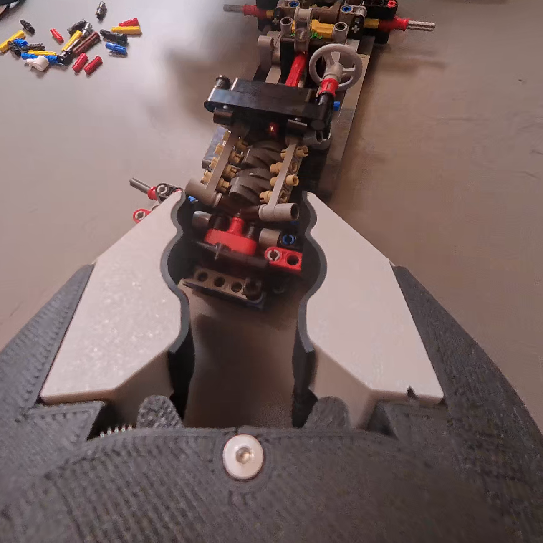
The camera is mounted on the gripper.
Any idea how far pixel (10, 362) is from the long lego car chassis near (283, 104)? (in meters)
Roughly 0.125 meters in a straight line.

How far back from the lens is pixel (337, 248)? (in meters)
About 0.102 meters from the camera.

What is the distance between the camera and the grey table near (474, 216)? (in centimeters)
It's roughly 17.0 centimeters from the lens.

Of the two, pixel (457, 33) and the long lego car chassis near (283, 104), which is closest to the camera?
The nearer one is the long lego car chassis near (283, 104).

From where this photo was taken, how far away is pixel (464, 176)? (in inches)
The camera is 7.0 inches from pixel (464, 176).

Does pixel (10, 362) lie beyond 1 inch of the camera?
yep

